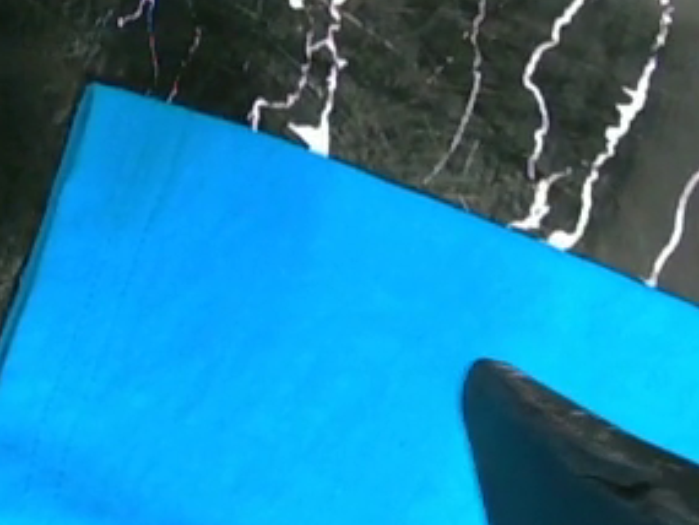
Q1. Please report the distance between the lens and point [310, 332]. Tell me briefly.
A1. The distance between the lens and point [310, 332] is 8.3 inches.

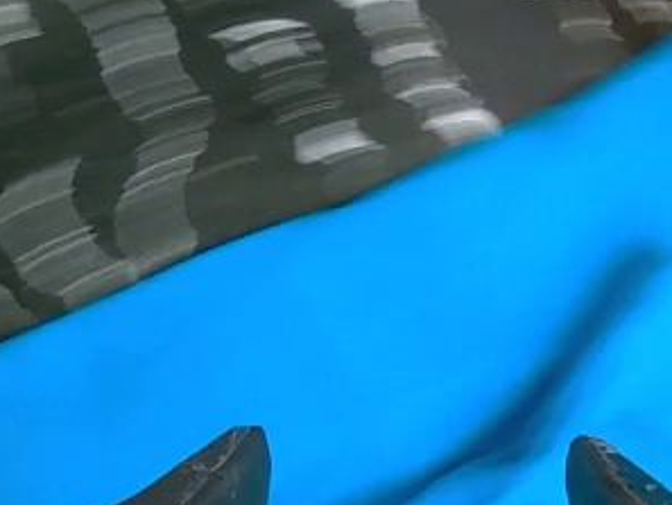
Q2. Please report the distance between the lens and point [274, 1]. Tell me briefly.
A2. The distance between the lens and point [274, 1] is 9.7 inches.

